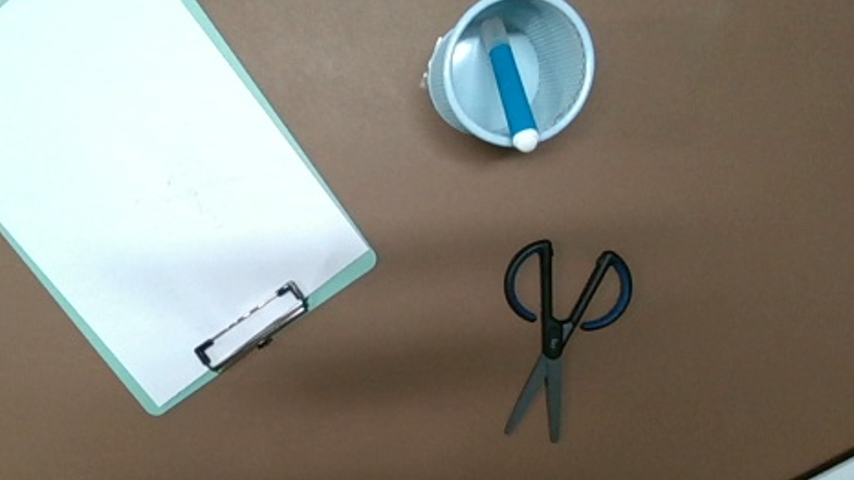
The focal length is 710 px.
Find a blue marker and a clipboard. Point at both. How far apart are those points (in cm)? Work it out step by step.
Blue marker: pixel (495, 37), depth ~ 47.3 cm
Clipboard: pixel (96, 114), depth ~ 51.5 cm
Offset in the image plane ~ 28.6 cm
Depth offset = 51.5 - 47.3 = 4.2 cm
Distance = sqrt(offset in the image plane**2 + depth offset**2) = sqrt(28.6**2 + 4.2**2) = 28.9 cm
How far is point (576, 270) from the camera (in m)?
0.544
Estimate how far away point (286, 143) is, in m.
0.520
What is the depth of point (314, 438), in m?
0.576
